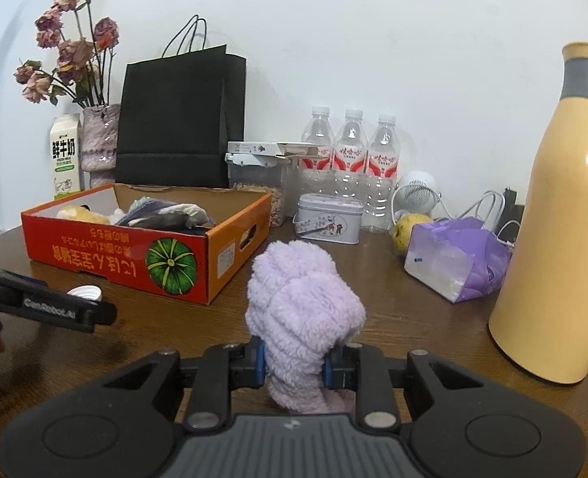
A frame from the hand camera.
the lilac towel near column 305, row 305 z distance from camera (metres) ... 0.101
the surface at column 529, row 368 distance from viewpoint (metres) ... 0.189
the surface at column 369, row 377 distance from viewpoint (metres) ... 0.073
